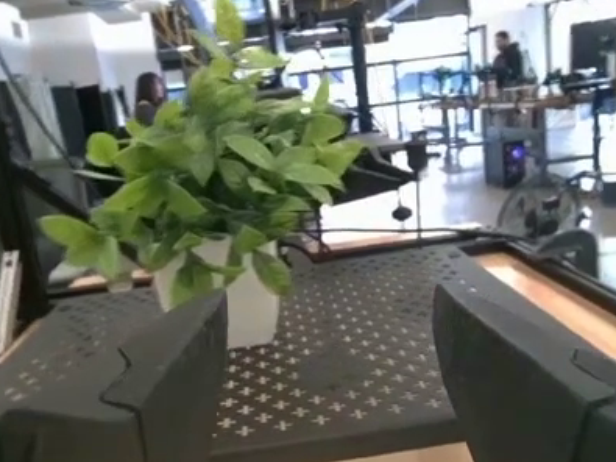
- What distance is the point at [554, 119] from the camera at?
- 463.8 cm
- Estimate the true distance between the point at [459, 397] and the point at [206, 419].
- 4.6 cm
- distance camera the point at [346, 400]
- 22.8 cm
